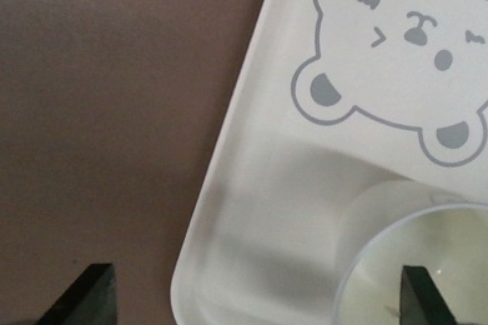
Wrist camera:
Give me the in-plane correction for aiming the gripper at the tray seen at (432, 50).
Move the gripper 0.076 m to the right and 0.084 m up.
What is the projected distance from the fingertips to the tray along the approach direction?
About 0.064 m, forward only.
